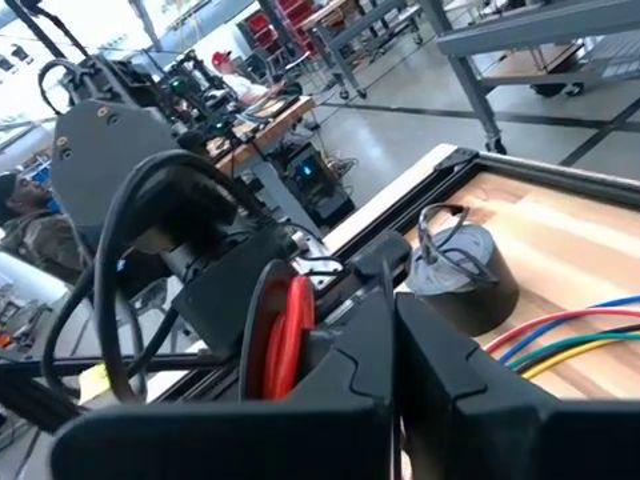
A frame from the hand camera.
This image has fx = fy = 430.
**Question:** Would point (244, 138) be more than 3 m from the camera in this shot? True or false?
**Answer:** False

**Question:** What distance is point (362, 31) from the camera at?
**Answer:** 4.67 m

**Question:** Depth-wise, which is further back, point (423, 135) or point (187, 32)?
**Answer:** Point (187, 32)

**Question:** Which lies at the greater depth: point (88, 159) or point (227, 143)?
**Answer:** Point (227, 143)

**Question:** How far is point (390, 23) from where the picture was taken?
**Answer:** 5.11 m

